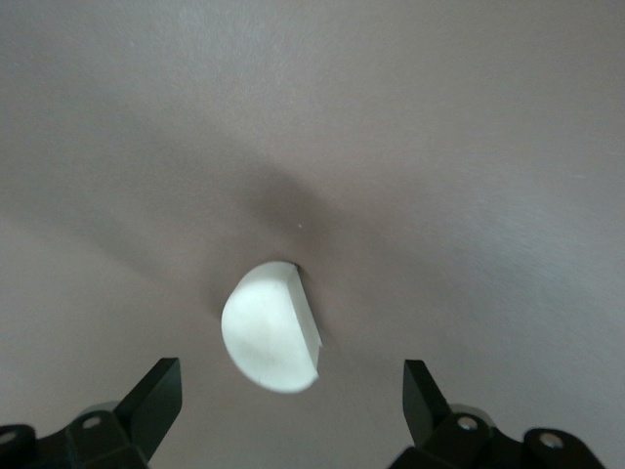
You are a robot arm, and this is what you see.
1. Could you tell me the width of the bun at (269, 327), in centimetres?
4.9cm.
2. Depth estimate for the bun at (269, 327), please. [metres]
0.188m.
